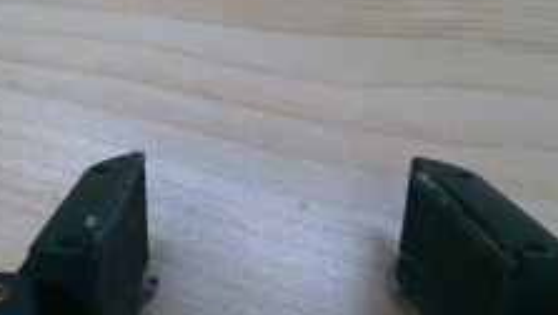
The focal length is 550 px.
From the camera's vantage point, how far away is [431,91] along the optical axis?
5.24 inches

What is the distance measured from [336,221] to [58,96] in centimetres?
7.0

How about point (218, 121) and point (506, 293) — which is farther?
point (218, 121)

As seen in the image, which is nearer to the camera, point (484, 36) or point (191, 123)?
point (191, 123)

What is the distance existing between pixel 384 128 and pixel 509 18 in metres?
0.052

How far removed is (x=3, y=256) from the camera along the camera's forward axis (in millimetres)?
102

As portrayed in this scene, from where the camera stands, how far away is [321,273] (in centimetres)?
10.6

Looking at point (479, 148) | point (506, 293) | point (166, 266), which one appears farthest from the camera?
point (479, 148)

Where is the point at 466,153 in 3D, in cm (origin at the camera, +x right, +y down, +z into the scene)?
(4.1, -0.1, 12.4)

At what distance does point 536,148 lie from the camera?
0.415 ft

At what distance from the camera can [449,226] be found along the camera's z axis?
3.24 inches

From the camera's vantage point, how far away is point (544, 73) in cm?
13.9

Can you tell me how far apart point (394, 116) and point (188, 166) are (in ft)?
0.159

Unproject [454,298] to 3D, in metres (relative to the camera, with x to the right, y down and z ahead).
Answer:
(0.025, 0.021, 0.081)

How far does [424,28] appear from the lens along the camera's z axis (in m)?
0.144

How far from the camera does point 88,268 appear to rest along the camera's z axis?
60 millimetres

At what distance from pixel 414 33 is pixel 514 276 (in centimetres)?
8.7

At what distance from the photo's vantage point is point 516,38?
0.145 m

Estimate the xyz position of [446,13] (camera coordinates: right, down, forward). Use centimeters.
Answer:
(4.3, -3.7, 14.8)

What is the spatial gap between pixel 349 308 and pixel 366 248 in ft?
0.043

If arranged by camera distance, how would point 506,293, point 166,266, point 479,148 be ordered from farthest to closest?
point 479,148
point 166,266
point 506,293

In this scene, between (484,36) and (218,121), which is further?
(484,36)

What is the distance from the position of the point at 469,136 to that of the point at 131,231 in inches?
3.24
